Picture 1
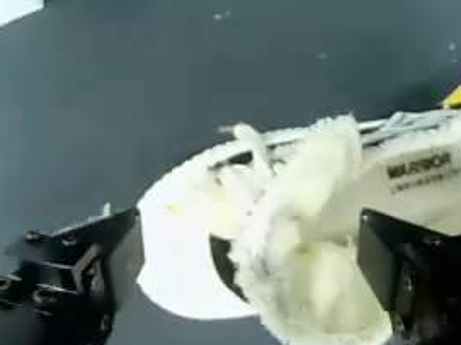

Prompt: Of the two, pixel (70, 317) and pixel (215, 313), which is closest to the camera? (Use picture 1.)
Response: pixel (70, 317)

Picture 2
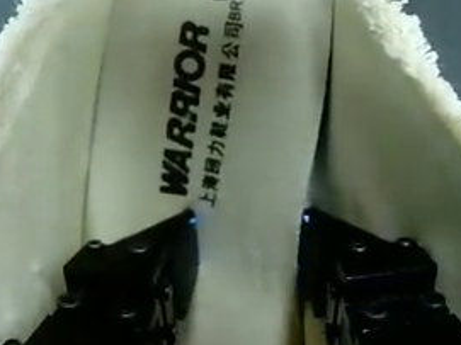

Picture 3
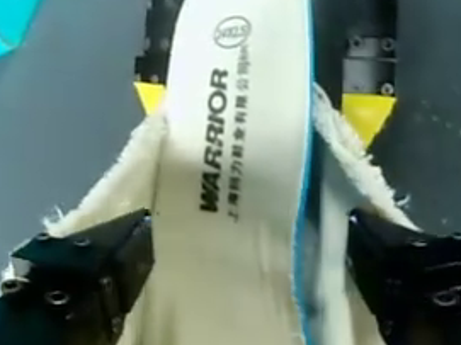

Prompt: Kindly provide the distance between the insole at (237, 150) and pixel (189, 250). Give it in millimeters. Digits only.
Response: 39

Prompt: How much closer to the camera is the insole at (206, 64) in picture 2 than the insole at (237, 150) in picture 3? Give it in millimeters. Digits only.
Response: 28

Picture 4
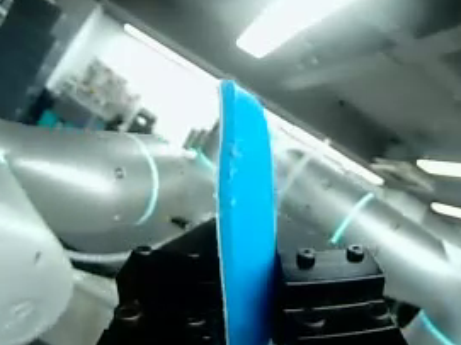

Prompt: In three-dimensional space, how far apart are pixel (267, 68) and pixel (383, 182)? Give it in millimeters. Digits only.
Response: 2402

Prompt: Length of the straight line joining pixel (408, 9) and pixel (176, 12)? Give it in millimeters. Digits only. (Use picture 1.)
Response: 190

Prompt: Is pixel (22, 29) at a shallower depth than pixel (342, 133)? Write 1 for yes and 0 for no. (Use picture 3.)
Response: 0

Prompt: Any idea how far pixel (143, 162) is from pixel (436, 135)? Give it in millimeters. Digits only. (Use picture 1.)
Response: 183

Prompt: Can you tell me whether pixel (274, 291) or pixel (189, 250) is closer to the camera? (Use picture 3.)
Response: pixel (274, 291)

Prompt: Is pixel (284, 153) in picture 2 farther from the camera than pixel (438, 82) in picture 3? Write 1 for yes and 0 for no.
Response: 0

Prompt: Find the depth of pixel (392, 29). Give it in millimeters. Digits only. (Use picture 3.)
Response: 119

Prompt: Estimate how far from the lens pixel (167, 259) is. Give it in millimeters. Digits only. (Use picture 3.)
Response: 125

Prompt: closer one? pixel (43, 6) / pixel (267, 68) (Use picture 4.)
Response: pixel (43, 6)

